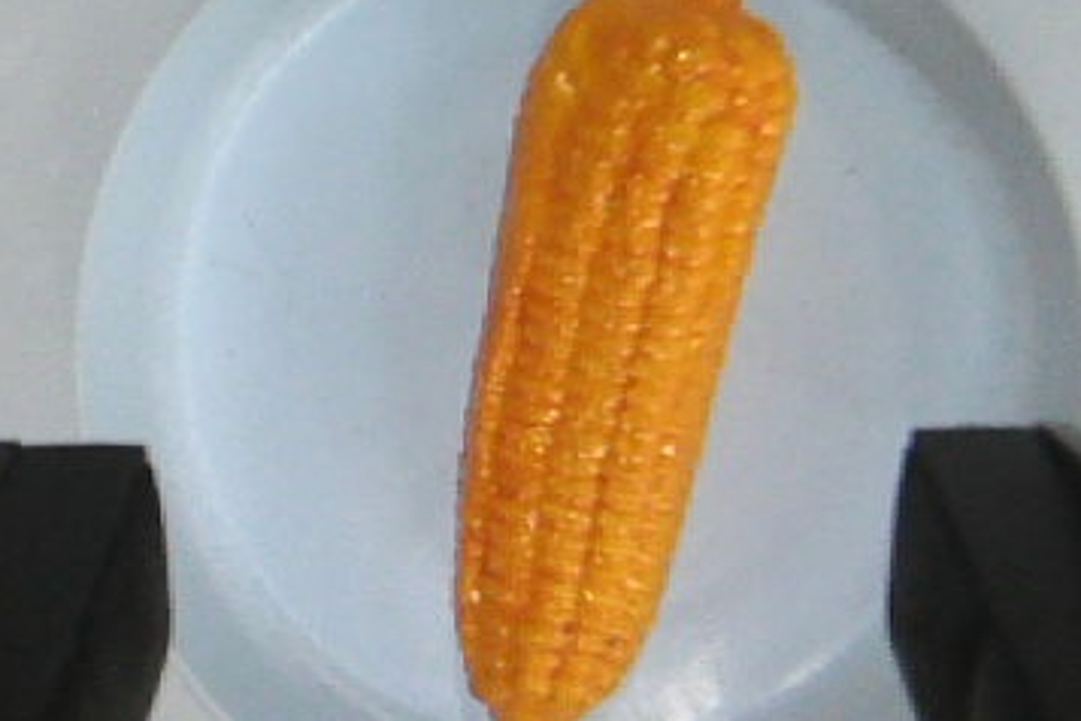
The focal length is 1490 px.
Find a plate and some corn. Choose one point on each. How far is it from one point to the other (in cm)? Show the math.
Plate: at (298, 274), depth ≈ 29.8 cm
Corn: at (625, 331), depth ≈ 24.2 cm
Gap in the image plane ≈ 6.1 cm
Depth gap = 29.8 - 24.2 = 5.6 cm
Distance = √(gap in the image plane² + depth gap²) = √(6.1² + 5.6²) = 8.3 cm
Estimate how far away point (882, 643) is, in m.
0.278
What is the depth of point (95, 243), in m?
0.290
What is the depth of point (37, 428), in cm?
31.0
